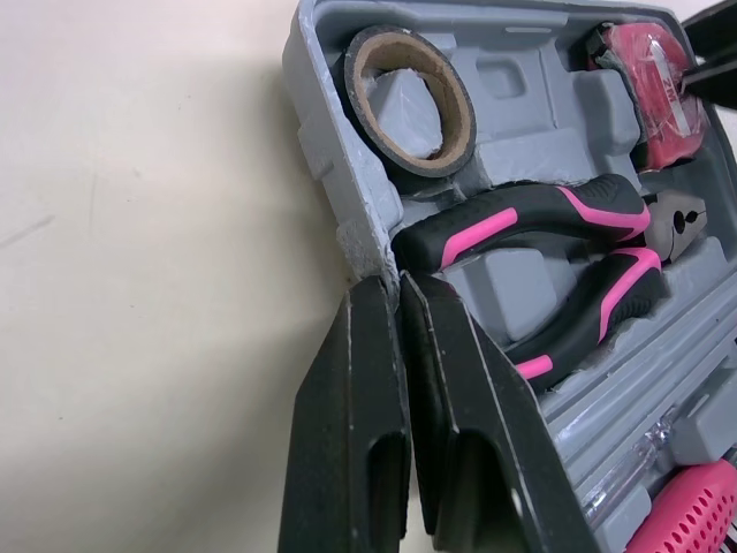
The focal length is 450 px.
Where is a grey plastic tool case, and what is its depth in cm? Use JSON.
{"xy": [523, 92], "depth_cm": 15.8}
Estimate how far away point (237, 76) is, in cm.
11.9
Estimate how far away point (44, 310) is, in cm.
9.4
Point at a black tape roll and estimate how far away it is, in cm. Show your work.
Position in the image: (460, 121)
Edges: (360, 31), (459, 169)
Span in pixels = √((459 − 360)² + (169 − 31)²) = 170 px
True span ≈ 4.1 cm
Distance = focal length × true span ÷ span in pixels = 450 × 4.1 ÷ 170 = 10.9 cm
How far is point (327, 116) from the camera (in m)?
0.10
